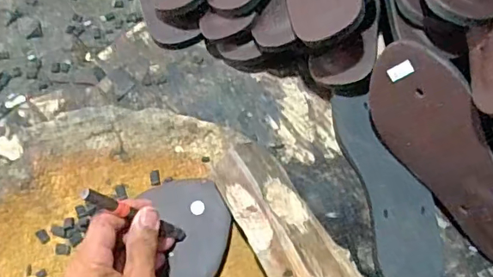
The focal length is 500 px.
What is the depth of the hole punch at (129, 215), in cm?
39.7
